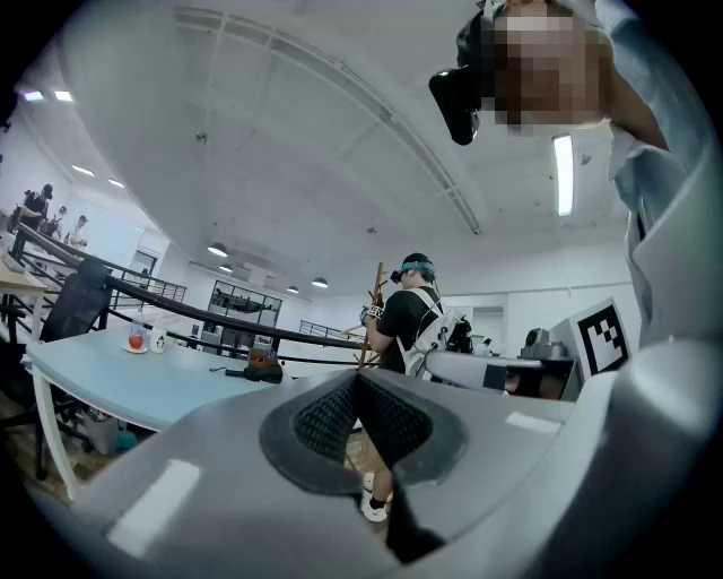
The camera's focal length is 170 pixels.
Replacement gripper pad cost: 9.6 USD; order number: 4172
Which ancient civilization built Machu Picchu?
Machu Picchu was built by the Inca in the 15th century.

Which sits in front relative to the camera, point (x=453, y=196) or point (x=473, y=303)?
point (x=453, y=196)

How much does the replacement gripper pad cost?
9.6 USD

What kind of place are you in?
I'm in a large, bright indoor workspace with white walls, a high white ceiling and dark railings.

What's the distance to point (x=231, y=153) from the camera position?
2.23 metres

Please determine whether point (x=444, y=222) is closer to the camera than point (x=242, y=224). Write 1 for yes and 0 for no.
1

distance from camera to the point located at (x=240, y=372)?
0.80 metres

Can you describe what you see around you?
I see a bright, white-walled workspace with a pale table on the left and a person in a dark top wearing a white backpack-like harness in the middle. Another person wearing headgear is close by at the upper right, with their face pixelated, and a few more people are in the background at the far left. A black-and-white square marker is on the right, and part of a gripper is in front of me.

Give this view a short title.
People Wearing Headgear in a Bright White Workspace.

